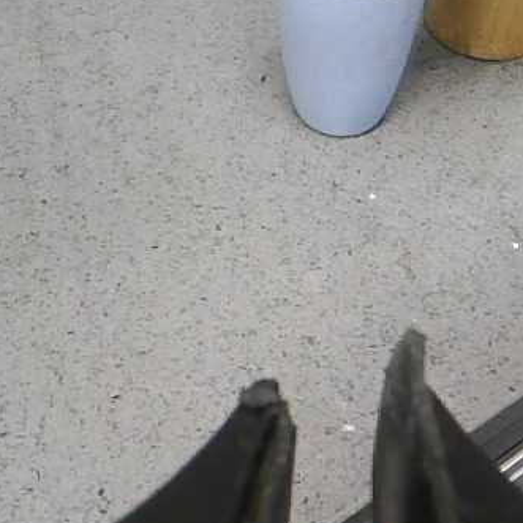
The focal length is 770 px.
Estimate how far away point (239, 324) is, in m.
0.368
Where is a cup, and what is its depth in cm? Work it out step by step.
Location: (348, 33)
Edge pixels: (280, 26), (419, 26)
Apparent size = 419 - 280 = 139 px
Physical size ~ 7.0 cm
Depth = focal length * physical size / apparent size = 770 * 7.0 / 139 = 38.8 cm
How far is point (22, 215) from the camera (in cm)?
39.5
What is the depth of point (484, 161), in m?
0.444
